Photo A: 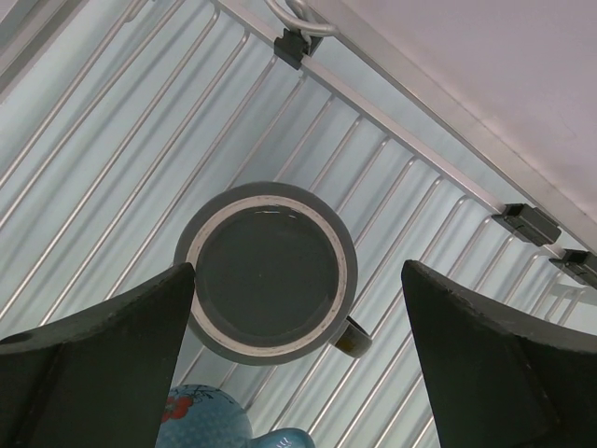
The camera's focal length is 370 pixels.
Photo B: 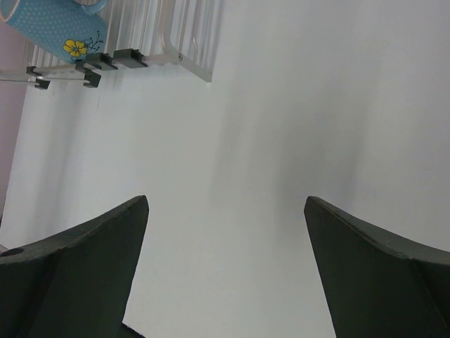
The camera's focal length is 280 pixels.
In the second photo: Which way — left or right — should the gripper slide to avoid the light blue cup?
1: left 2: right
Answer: 2
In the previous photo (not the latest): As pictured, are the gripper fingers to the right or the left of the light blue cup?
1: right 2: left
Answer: 1
